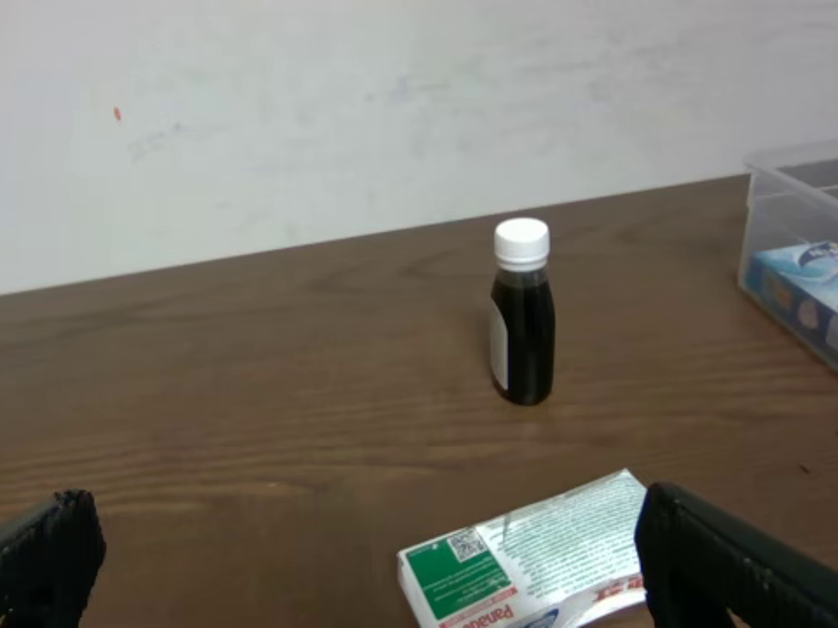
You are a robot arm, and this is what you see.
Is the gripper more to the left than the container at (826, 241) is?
Yes
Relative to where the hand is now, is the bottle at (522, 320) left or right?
right
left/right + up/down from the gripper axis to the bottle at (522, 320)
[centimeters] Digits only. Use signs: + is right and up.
[9.8, -7.5]
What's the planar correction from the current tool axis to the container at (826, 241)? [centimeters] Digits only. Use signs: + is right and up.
[27.6, -3.3]
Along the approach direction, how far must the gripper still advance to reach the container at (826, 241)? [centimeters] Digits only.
24.4
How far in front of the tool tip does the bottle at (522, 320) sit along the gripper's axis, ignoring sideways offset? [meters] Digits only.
0.224
